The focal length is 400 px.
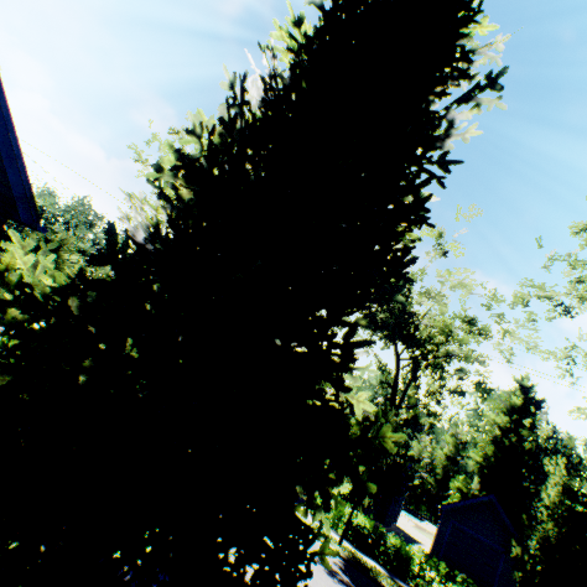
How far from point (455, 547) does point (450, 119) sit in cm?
2858

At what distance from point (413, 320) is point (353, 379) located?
51.7 ft

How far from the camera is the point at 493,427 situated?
53206 mm

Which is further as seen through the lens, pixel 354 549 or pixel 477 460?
pixel 477 460

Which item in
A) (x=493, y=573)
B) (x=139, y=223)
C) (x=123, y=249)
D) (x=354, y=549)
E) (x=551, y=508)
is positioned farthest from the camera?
(x=493, y=573)

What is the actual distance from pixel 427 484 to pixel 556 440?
2470cm

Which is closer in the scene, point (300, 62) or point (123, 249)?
point (123, 249)

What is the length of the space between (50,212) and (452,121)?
58937mm

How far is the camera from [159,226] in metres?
6.25

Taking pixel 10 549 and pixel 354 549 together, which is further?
pixel 354 549

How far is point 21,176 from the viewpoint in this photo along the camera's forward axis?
8.18 m

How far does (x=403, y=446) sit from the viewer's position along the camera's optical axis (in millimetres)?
20147

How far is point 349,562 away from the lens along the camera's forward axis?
55.8 ft

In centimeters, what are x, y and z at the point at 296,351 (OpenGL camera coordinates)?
(8, -92, -668)

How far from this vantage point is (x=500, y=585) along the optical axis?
975 inches

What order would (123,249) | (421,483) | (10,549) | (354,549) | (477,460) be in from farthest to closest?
(421,483) > (477,460) > (354,549) > (10,549) > (123,249)

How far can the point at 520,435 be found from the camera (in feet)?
182

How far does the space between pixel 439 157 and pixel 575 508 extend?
14737 millimetres

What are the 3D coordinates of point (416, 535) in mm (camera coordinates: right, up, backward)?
(11389, -21809, -37249)

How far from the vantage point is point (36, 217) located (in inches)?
338

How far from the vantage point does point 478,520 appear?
26612 mm

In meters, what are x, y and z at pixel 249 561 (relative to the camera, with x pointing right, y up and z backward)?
(-0.50, -3.21, -5.12)

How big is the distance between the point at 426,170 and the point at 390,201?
0.90 metres
